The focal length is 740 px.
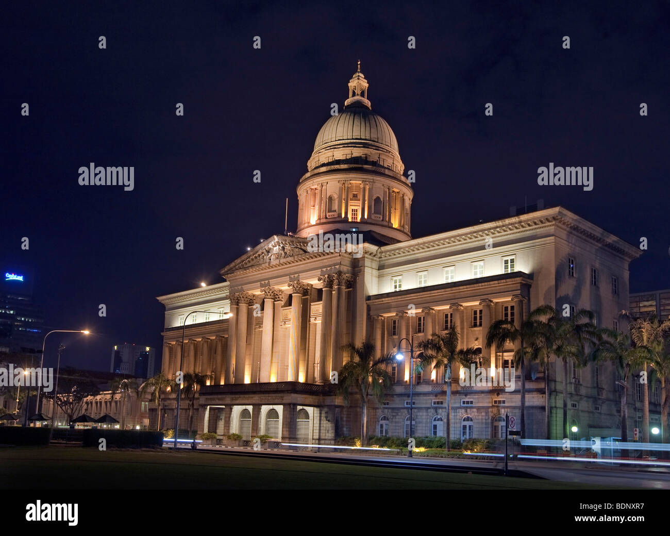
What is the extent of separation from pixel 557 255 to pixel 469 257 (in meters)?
9.48

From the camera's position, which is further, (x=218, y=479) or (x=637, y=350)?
(x=637, y=350)

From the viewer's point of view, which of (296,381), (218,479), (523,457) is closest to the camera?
(218,479)

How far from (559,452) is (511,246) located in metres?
21.1

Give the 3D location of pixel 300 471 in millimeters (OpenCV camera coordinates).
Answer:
(-1534, 8985, 32625)

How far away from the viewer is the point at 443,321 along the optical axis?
237ft

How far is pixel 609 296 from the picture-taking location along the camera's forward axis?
72.5m

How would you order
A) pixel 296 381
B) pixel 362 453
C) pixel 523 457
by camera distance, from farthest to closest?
pixel 296 381 → pixel 362 453 → pixel 523 457

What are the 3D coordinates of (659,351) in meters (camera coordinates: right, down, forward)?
(25.48, 6.57, 58.03)

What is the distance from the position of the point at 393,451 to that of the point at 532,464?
597 inches

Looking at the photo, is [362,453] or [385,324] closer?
[362,453]

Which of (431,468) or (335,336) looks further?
(335,336)

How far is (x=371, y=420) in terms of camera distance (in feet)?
244

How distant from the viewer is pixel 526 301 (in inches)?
2586

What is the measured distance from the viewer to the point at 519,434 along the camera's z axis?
37250mm

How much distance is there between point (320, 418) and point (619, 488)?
49936 millimetres

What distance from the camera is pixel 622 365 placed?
57656 millimetres

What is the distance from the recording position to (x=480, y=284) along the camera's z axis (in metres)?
67.9

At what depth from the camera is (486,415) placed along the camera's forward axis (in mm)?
64812

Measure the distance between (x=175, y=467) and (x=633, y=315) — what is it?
202 feet

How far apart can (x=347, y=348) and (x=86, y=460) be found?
126 ft

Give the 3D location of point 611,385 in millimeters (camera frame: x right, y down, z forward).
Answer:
(25918, 11039, 69375)

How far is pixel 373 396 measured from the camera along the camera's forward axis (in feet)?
241
